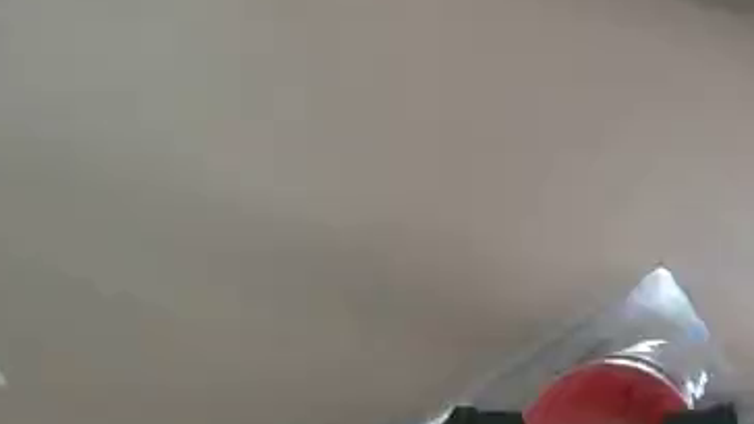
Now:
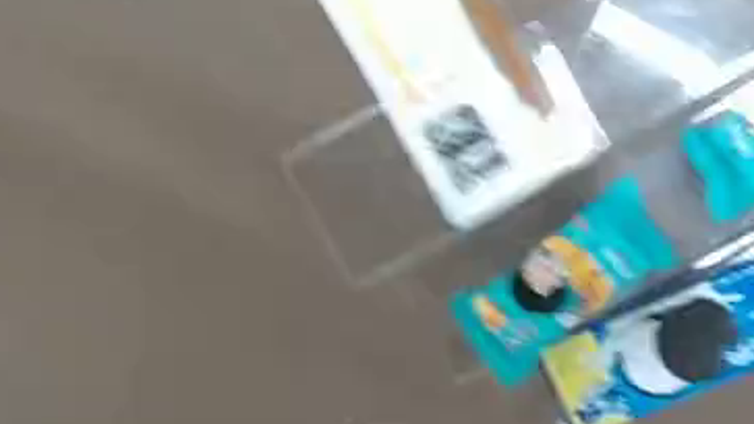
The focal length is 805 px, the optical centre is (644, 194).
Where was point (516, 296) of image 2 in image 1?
out of view
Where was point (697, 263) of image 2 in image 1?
out of view
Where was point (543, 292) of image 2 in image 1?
out of view
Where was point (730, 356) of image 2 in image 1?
out of view
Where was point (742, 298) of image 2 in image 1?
out of view
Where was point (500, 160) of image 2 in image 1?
out of view
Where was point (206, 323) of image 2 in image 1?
out of view
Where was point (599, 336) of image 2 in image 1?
out of view
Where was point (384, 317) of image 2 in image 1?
out of view
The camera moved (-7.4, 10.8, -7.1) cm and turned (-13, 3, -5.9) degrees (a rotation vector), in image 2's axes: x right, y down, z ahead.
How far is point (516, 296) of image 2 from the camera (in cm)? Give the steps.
In image 1: out of view, so can't triangulate
Depth: about 43.8 cm
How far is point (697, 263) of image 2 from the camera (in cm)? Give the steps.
In image 1: out of view, so can't triangulate
Depth: about 51.5 cm
